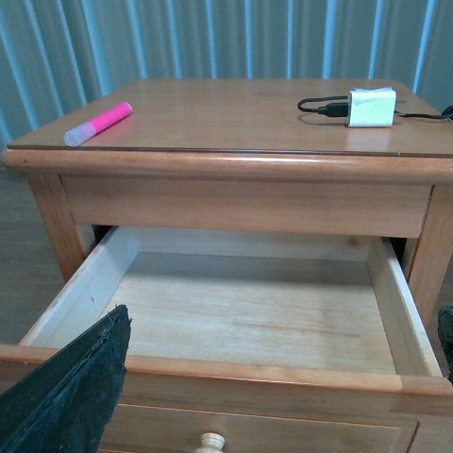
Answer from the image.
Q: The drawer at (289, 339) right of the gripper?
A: yes
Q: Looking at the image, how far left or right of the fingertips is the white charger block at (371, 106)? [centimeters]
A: right: 12.1 centimeters
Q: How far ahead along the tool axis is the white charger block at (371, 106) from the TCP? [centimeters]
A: 33.0 centimeters
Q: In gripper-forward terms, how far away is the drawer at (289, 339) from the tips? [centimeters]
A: 22.3 centimeters
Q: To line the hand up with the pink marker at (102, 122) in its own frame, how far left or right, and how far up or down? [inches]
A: left: 6.5 inches; down: 1.2 inches
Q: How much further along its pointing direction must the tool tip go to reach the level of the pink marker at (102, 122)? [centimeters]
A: 33.2 centimeters
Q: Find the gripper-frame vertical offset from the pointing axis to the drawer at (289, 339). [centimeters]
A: down: 24.0 centimeters
